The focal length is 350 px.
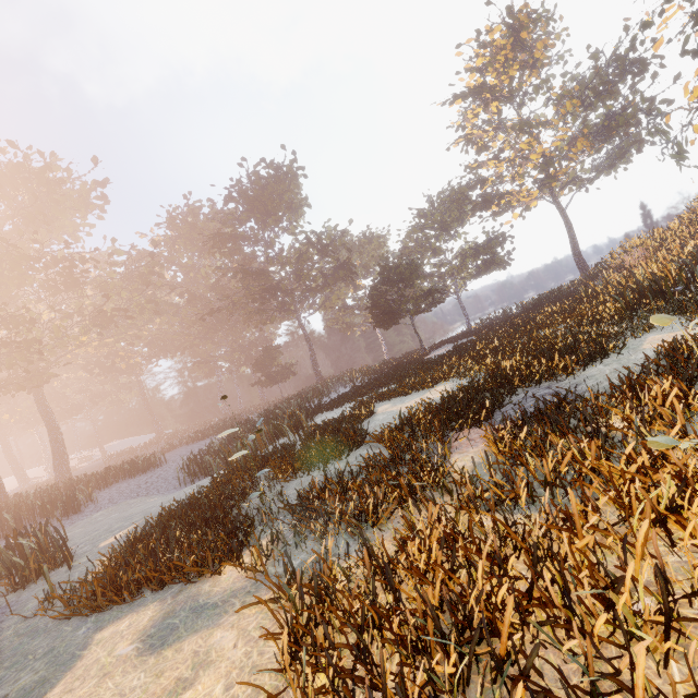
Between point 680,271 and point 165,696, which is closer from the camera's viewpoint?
point 165,696

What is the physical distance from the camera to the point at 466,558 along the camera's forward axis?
121 inches

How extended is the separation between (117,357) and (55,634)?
173ft

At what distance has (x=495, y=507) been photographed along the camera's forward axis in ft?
12.5

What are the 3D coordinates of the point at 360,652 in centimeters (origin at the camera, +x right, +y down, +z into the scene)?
(8, 221, 254)

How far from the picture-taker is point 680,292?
397 inches

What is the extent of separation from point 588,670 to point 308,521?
4002 mm

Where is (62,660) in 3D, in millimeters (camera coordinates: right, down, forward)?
(-3474, 3778, 4234)

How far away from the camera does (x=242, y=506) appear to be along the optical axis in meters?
7.66

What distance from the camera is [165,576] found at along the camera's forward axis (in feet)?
18.3

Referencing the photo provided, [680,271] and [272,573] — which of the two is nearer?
[272,573]

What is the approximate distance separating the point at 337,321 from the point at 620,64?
4346cm

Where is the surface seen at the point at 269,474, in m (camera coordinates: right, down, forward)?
(-1.98, 3.15, 8.72)

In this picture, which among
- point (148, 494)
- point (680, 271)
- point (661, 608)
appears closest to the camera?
point (661, 608)

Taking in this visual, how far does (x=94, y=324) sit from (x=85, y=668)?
34.5m

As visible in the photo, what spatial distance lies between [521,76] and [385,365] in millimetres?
38003

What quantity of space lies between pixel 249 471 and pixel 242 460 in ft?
2.53

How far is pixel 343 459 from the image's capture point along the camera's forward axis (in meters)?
8.04

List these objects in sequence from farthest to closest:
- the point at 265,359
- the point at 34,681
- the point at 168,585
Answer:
the point at 265,359
the point at 168,585
the point at 34,681

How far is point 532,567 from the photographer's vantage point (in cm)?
222

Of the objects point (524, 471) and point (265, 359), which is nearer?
point (524, 471)

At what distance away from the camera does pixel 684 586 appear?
2.19 metres

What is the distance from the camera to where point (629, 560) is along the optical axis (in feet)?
8.32
